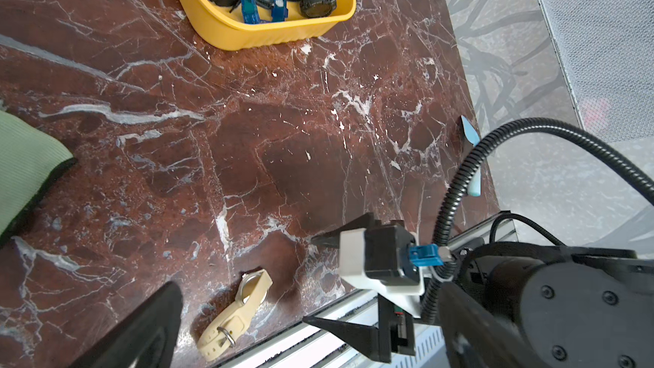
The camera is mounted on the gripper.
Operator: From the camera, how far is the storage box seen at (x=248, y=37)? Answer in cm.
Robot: about 28.6 cm
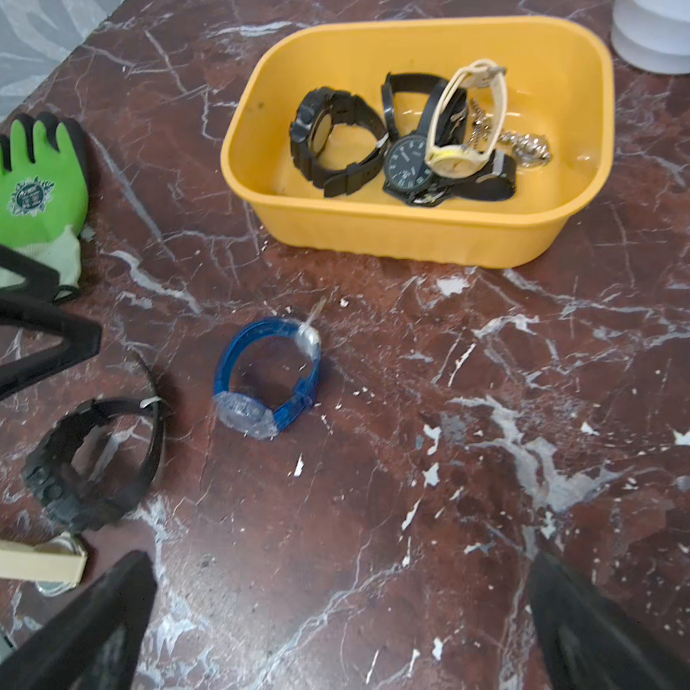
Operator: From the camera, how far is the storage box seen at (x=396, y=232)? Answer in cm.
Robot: about 25.2 cm
